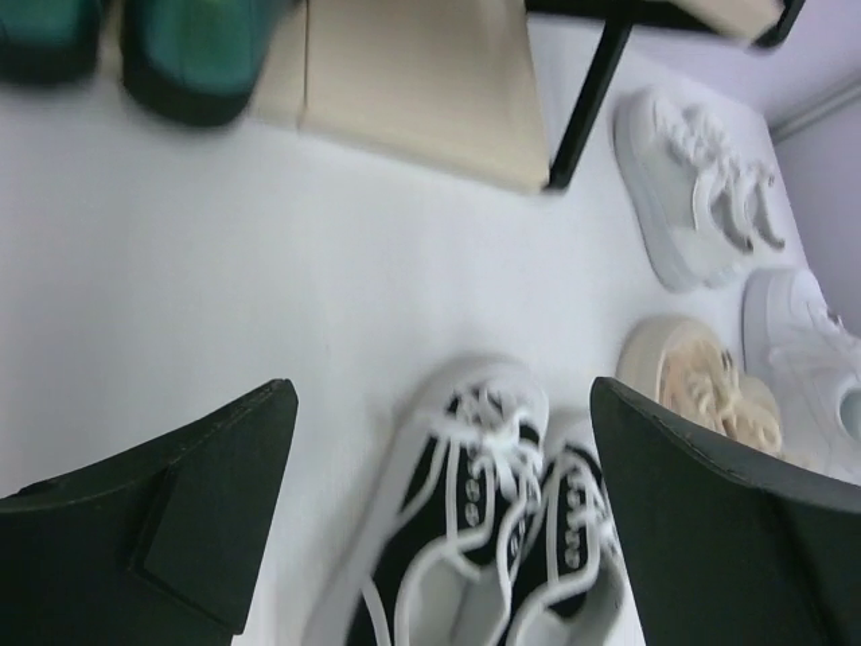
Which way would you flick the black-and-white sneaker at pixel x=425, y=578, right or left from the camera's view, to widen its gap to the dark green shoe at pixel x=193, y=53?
right

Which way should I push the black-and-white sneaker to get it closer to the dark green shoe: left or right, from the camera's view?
left

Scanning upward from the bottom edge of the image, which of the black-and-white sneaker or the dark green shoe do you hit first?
the black-and-white sneaker

